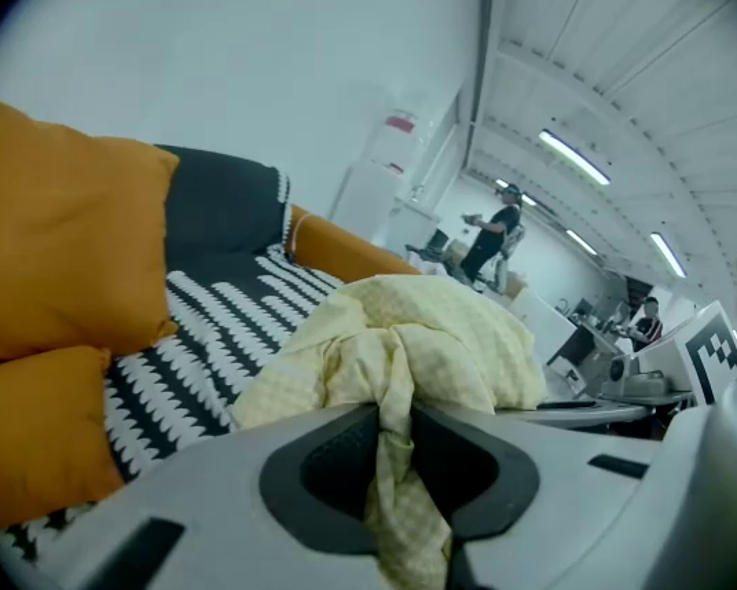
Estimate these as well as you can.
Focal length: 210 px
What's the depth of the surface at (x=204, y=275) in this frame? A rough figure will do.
0.44 m
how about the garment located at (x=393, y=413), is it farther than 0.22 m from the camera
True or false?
false
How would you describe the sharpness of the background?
Slightly soft and blurry
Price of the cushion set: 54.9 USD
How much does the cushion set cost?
The cushion set costs 54.9 USD.
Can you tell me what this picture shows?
A gripper holds a bunched-up pale yellow checked cloth near a sofa with orange cushions, with two people in a large white room behind.
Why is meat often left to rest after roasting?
To keep it juicy
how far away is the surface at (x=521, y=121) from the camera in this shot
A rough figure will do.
2.11 m
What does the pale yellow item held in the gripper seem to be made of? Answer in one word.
Fabric
